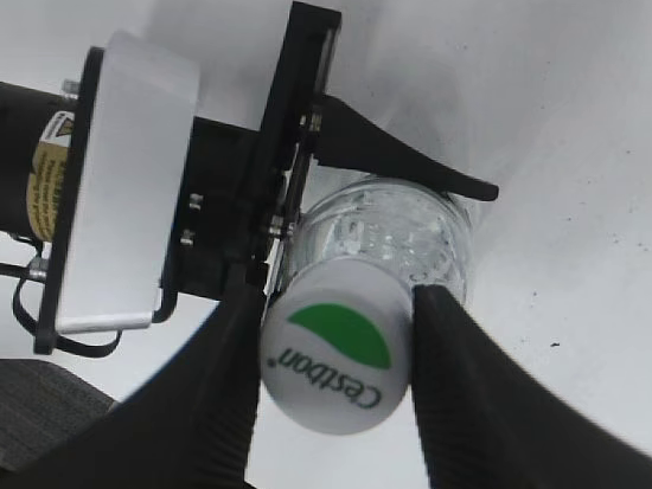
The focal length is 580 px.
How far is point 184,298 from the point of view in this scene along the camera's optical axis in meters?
0.33

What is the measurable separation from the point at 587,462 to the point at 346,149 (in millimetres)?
150

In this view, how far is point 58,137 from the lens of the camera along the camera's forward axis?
202 mm

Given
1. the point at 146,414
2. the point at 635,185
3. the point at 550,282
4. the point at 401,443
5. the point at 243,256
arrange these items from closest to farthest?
the point at 146,414, the point at 243,256, the point at 635,185, the point at 550,282, the point at 401,443

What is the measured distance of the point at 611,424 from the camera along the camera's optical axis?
285 millimetres

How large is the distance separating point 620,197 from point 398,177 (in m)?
0.12

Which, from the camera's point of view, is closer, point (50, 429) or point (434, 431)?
point (434, 431)

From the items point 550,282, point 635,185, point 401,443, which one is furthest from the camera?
point 401,443

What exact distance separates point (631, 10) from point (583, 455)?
0.755 ft

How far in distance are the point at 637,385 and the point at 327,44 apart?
0.21 metres

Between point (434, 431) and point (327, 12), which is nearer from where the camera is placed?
point (434, 431)

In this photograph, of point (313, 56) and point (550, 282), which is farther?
point (550, 282)

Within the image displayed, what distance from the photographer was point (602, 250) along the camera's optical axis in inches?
10.40

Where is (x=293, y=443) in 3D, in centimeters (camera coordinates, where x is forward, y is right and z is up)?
(33.4, -1.8, -11.1)

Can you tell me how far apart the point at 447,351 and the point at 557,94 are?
0.649 ft

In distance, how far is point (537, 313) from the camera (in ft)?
0.92

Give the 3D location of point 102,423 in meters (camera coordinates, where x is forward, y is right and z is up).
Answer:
(0.077, -0.028, -0.023)

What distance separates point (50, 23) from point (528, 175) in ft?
0.83

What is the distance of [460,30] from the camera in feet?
0.83

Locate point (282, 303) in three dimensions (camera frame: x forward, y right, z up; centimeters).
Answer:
(11.4, -0.8, -1.1)

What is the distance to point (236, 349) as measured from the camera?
3.84 inches

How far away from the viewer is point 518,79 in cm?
25.4

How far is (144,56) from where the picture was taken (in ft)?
0.44
